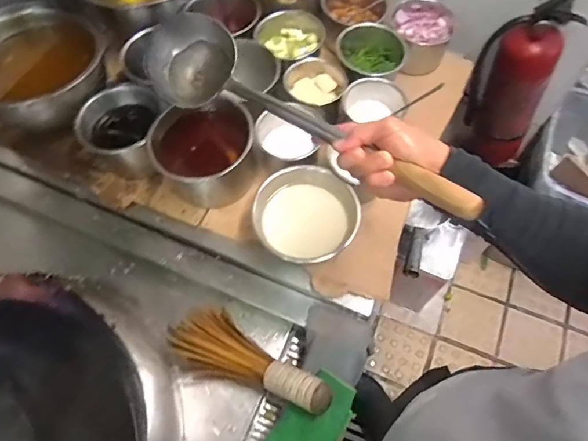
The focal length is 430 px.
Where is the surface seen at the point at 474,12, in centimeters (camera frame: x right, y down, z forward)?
(44.9, -51.9, 105.4)

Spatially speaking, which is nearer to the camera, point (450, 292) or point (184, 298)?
point (184, 298)

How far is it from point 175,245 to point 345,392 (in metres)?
0.385

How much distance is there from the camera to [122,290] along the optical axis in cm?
81.6

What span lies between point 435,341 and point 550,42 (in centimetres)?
95.6

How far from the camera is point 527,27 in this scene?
0.909 meters

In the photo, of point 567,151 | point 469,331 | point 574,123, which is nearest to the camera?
point 574,123

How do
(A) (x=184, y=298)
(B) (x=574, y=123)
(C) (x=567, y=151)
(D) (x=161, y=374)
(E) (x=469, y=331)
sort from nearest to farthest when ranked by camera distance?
(D) (x=161, y=374)
(A) (x=184, y=298)
(B) (x=574, y=123)
(C) (x=567, y=151)
(E) (x=469, y=331)

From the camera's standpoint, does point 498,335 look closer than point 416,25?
No

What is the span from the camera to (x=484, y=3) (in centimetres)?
101.1

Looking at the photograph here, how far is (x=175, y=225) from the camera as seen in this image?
78.6 cm

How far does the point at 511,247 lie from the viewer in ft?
1.505

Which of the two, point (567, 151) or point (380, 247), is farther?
point (567, 151)

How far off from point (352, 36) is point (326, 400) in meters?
0.686

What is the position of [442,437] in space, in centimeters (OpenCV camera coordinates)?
(14.4, 21.0, 42.3)

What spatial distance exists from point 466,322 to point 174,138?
3.855 feet

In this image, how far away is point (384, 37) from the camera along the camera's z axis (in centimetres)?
86.3

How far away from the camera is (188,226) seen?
779mm

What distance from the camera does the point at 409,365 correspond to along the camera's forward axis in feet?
4.555

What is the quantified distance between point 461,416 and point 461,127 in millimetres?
1049

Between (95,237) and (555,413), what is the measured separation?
761 mm

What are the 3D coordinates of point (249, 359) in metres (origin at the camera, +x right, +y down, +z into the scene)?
(-0.070, 0.219, 0.692)

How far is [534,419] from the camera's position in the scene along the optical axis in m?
0.310
